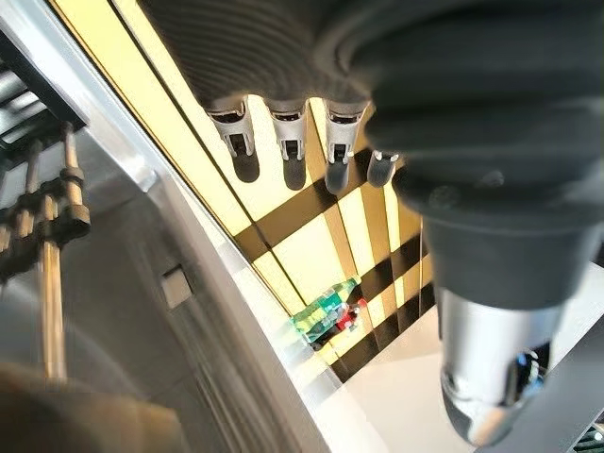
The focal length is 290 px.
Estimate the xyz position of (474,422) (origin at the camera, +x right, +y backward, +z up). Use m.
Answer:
(0.043, -0.074, -0.045)

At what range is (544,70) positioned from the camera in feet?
0.118

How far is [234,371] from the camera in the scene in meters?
0.195

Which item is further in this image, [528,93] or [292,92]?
[292,92]

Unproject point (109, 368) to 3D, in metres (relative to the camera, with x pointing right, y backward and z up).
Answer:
(-0.146, -0.217, -0.092)

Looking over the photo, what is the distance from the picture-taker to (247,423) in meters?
0.174

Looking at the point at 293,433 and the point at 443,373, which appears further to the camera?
the point at 293,433

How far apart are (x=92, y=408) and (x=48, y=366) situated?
2.9 centimetres

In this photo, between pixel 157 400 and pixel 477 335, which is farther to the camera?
pixel 157 400

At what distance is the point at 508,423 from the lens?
0.227ft

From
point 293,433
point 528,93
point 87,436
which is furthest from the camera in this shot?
point 293,433

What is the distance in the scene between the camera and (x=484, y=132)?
4.4cm

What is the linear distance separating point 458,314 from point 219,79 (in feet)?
0.245

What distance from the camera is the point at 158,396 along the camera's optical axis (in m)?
0.195

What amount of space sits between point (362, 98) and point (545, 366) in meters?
0.071

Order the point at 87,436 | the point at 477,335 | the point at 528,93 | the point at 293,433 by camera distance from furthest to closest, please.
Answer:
the point at 293,433 → the point at 87,436 → the point at 477,335 → the point at 528,93

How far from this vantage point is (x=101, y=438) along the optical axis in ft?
0.290

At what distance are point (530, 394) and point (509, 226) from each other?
42 millimetres

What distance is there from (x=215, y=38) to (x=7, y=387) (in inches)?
4.65

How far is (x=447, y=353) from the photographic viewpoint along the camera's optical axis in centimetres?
7.0

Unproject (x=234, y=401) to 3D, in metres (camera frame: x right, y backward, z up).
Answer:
(-0.045, -0.183, -0.099)

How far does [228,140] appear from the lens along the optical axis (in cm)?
13.3

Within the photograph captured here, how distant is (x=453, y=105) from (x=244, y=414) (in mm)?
191
